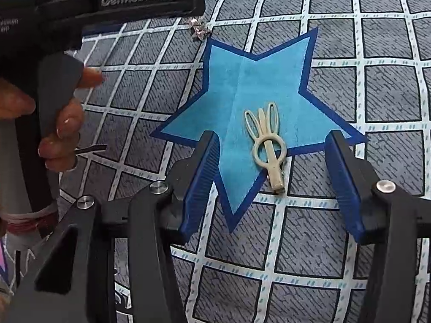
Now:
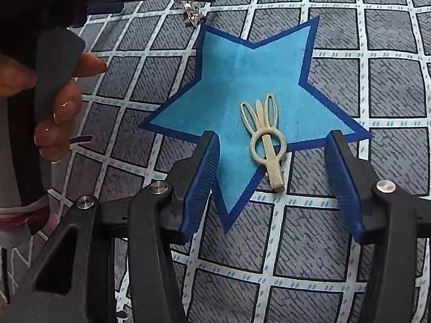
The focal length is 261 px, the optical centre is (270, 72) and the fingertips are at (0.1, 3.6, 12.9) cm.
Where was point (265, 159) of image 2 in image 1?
[267, 163]
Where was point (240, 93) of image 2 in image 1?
[244, 102]
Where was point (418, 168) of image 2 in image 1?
[413, 169]
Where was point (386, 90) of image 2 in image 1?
[381, 95]
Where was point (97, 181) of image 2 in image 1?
[111, 187]
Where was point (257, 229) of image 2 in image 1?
[260, 228]
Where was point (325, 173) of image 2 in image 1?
[323, 175]
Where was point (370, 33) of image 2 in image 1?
[366, 41]
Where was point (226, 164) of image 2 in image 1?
[231, 168]
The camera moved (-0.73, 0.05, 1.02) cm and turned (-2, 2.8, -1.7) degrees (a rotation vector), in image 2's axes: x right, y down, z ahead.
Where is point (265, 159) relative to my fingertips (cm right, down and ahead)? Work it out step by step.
Same point in image 1: (267, 163)
Lens distortion: small
Without the rotation = (267, 163) rotated by (2, -2.8, 1.7) degrees = (252, 153)
Shift in x = 252 - 265 = -13 px
Pixels from centre = 252 - 270 = -18 px
Depth = (focal length · move right - pixels from centre · move ahead) / shift = (261 · (-0.73) - (-18) · 1.02) / (-13) = (-190.53 - (-18.36)) / (-13) = -172.17 / (-13) = 13.2 cm
Right of the camera ≈ -0.3 cm
Down from the camera ≈ 4.6 cm
Offset = (right, down, depth) - fingertips = (-0.3, 4.6, 13.2) - (0.1, 3.6, 12.9) = (-0.4, 1.0, 0.3) cm
If I closed now, would that point be between the fingertips? maybe
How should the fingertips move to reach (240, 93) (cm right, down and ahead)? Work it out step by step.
Same point in image 1: (244, 102)
Lens distortion: small
Without the rotation = (244, 102) rotated by (2, -2.8, 1.7) degrees = (230, 92)
Shift in x = 230 - 240 = -10 px
Pixels from centre = 230 - 270 = -40 px
Depth = (focal length · move right - pixels from centre · move ahead) / shift = (261 · (-0.73) - (-40) · 1.02) / (-10) = (-190.53 - (-40.8)) / (-10) = -149.73 / (-10) = 15.0 cm
Right of the camera = (x - centre x) · depth / focal length = (240 - 270) · 15.0 / 261 = -1.7 cm
Down from the camera = (y - centre y) · depth / focal length = (93 - 72) · 15.0 / 261 = 1.2 cm
Offset = (right, down, depth) - fingertips = (-1.7, 1.2, 15.0) - (0.1, 3.6, 12.9) = (-1.8, -2.4, 2.1) cm
If I closed now, would that point be between the fingertips? no
